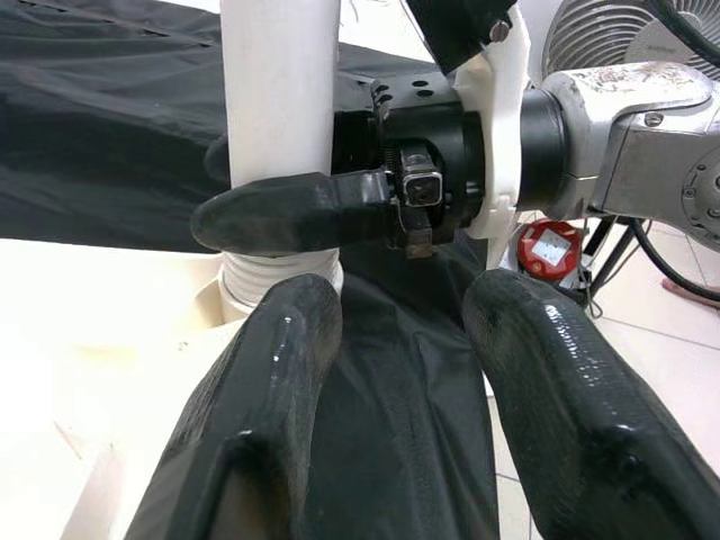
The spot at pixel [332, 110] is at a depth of 151 millimetres.
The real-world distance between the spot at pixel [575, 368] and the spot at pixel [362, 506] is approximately 142 millimetres.
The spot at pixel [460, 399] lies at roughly 226 millimetres from the camera.
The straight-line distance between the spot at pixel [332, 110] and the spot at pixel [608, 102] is 93 millimetres.
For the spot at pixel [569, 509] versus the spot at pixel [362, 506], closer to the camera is the spot at pixel [569, 509].
